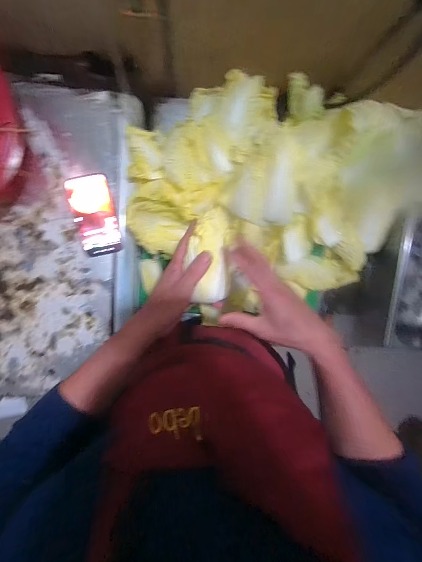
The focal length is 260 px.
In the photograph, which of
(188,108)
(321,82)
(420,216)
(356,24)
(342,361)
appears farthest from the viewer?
(420,216)

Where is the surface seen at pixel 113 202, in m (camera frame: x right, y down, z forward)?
(-0.202, -0.163, 0.539)

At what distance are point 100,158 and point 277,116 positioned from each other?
15.85 inches

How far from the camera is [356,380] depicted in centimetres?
36.5

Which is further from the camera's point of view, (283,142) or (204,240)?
(283,142)

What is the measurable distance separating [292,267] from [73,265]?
48.4 cm

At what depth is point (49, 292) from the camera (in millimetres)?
558

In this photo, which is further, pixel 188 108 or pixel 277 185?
pixel 188 108

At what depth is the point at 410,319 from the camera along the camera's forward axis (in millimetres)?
724

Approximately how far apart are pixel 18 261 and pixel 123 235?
8.84 inches

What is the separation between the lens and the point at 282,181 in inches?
19.14

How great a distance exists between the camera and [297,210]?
534 millimetres

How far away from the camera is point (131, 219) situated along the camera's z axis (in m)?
0.52

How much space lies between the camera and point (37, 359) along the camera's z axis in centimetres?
57.4

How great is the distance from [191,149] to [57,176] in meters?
0.28

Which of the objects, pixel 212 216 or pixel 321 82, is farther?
pixel 321 82

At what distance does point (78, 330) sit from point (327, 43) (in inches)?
28.98

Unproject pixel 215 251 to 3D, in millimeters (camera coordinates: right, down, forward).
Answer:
(6, -42, 372)

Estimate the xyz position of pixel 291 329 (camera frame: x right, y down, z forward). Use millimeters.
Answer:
(108, 66, 351)

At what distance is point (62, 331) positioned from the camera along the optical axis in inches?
22.36

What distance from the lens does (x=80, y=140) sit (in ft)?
1.73

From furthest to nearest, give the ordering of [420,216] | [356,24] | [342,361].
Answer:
[420,216]
[356,24]
[342,361]

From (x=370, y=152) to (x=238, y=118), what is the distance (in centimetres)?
29.6
